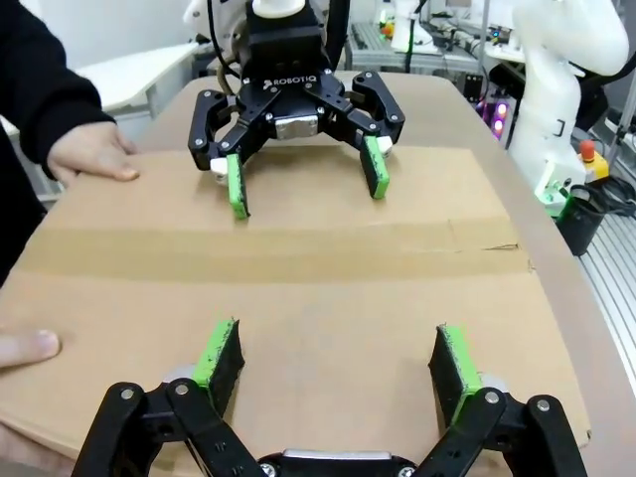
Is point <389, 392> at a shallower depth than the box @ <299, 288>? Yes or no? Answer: Yes.
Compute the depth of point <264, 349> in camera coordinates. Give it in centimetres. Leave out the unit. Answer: 15.4
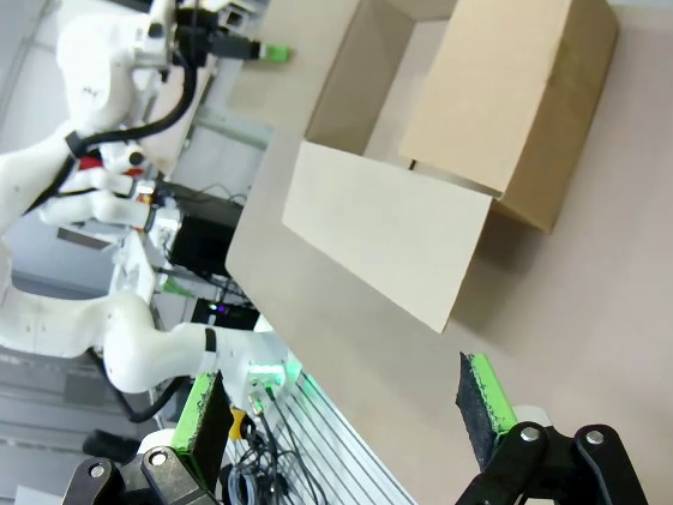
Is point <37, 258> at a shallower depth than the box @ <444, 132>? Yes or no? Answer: No.
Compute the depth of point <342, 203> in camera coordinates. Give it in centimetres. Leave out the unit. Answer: 49.7
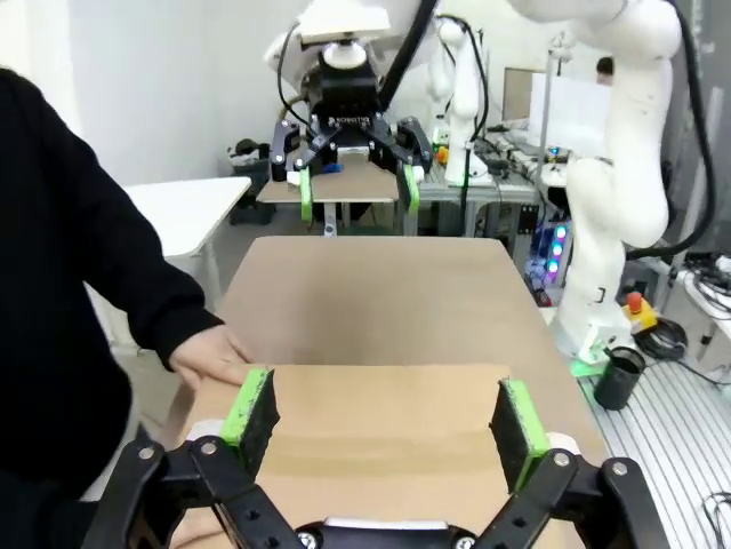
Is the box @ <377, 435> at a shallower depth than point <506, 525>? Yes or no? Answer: No.
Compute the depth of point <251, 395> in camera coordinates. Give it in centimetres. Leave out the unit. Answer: 12.0
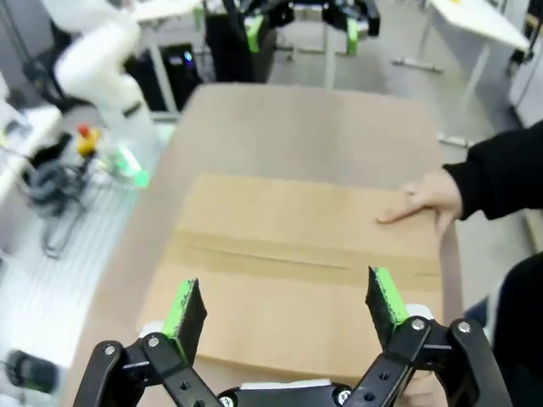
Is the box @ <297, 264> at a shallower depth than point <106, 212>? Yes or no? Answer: Yes.
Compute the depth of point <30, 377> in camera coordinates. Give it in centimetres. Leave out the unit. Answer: 39.4
